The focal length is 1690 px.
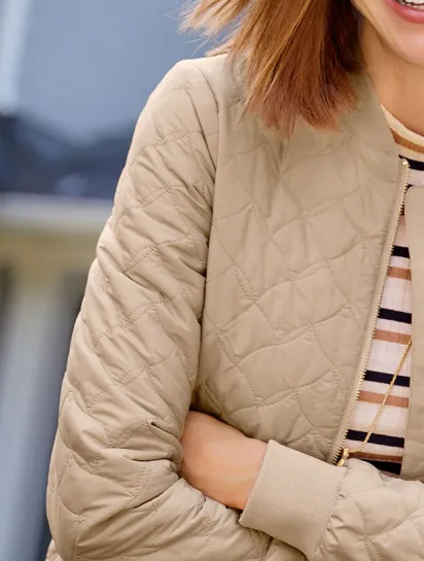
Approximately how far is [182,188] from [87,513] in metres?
0.42

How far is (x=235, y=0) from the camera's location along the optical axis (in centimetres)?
218

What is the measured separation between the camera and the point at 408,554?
2.06 meters

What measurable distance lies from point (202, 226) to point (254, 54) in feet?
0.76

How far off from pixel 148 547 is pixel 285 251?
16.1 inches

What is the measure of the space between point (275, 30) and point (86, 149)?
8.77 metres

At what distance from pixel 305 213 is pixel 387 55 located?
26 cm

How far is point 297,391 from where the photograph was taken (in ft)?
7.03

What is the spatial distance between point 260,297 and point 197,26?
412 millimetres

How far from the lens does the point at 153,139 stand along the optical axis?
218cm

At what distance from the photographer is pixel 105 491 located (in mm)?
2077

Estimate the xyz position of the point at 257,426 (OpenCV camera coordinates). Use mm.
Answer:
(59, 187, 2165)

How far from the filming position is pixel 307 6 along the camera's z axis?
7.07 ft

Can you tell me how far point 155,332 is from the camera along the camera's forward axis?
2.10 metres

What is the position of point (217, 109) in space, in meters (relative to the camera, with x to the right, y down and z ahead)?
(0.01, -0.22, 2.20)

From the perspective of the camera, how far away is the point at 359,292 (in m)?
2.15

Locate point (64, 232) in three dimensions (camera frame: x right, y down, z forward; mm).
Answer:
(-884, -289, 10213)

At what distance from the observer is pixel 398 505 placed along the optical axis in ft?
6.82
